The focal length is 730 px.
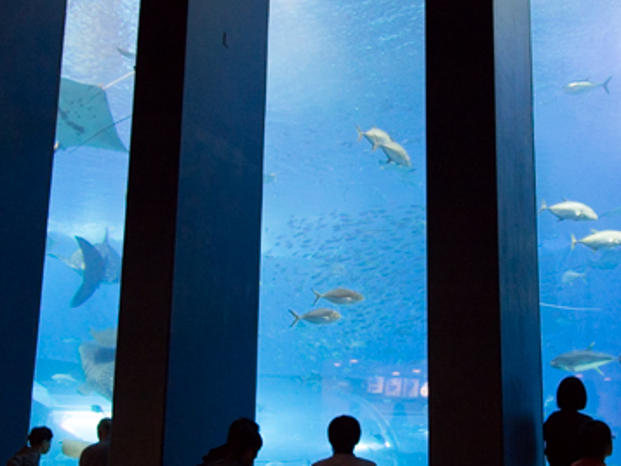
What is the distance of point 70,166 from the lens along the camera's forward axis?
1416 inches

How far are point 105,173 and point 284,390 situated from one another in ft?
44.0

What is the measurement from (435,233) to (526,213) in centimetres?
81

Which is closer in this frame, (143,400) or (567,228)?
(143,400)

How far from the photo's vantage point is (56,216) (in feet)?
139

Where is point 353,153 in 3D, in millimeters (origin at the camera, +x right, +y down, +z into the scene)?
(2010, -3527, 32833)

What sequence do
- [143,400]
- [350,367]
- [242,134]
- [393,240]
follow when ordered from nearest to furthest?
[143,400], [242,134], [393,240], [350,367]

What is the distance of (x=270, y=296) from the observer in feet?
139

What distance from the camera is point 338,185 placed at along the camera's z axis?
35276 mm

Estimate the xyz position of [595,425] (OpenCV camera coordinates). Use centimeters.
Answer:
(149, 101, 364)

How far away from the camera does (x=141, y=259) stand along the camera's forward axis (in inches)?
217

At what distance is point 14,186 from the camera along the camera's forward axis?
7.06m

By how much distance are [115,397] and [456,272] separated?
2.63 metres

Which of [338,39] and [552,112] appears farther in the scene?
[552,112]

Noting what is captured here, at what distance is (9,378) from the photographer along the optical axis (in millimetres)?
6732

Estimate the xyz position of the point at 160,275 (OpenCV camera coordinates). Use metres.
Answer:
(-1.08, 0.32, 5.41)

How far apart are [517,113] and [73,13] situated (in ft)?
88.0

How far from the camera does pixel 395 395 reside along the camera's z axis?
30.4 meters

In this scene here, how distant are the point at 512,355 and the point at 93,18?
27466 mm

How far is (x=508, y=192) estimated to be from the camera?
14.5 feet

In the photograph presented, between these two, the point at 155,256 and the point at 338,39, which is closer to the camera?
the point at 155,256

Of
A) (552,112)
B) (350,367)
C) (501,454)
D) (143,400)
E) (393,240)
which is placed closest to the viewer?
(501,454)

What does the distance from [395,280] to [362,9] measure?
34.2 feet
